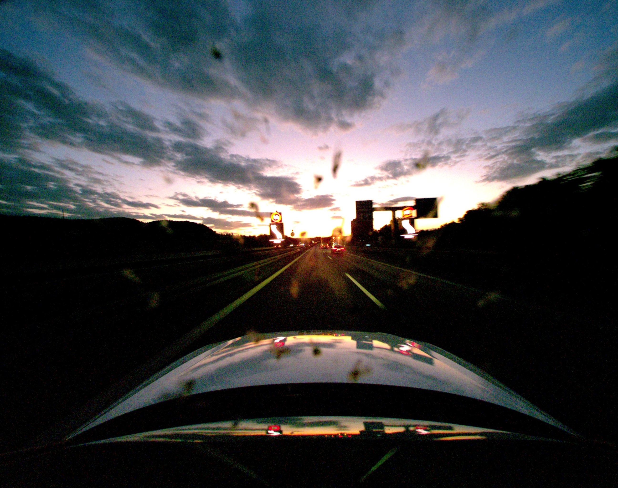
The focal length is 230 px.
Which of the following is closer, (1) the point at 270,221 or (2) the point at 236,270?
(2) the point at 236,270

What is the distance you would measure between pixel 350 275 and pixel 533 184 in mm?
50484

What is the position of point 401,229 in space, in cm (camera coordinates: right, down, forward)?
(1058, -159, 2771)

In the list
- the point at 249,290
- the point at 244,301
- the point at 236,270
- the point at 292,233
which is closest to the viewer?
the point at 244,301

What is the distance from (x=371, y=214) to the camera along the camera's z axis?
3929cm

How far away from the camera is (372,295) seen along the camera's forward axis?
6.74 m

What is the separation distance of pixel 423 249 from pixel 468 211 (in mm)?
63596

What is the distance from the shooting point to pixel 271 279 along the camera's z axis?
1045 centimetres

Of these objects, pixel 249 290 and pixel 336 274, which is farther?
pixel 336 274

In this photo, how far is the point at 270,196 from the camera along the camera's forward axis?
90.4 feet

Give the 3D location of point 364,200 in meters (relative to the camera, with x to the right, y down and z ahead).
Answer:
(8.79, -7.10, 39.40)

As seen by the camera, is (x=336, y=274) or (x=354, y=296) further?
(x=336, y=274)

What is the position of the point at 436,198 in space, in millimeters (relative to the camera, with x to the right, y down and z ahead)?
(20897, -7407, 39070)

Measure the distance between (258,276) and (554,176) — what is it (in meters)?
48.9

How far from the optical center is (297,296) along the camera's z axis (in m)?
6.85

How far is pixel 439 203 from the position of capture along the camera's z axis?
39.0 m

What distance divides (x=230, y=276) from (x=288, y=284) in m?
2.17

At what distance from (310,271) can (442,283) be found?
7011 mm

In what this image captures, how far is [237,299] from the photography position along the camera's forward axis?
6.53 metres

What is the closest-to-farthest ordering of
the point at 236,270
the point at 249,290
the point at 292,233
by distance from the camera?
the point at 249,290 → the point at 236,270 → the point at 292,233

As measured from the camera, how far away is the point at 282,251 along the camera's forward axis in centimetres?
2275

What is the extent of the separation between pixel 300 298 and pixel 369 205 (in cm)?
3516

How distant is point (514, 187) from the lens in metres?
45.5
